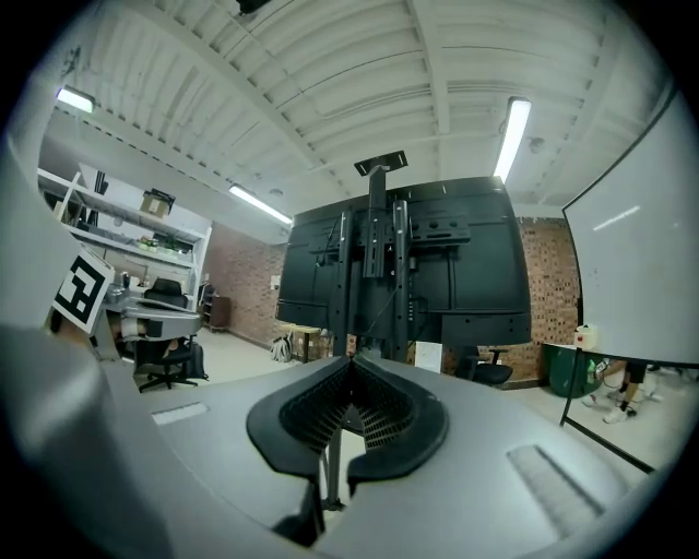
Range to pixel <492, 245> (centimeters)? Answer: 48.5 centimeters.
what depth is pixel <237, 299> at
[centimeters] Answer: 408.2 centimeters.
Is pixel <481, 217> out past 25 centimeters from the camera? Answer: yes
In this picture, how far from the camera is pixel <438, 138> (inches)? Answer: The depth is 47.3 inches.
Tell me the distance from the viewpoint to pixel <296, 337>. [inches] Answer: Pixel <296, 337> sits about 117.1 inches away.
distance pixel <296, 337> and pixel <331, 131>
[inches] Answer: ~128.5 inches
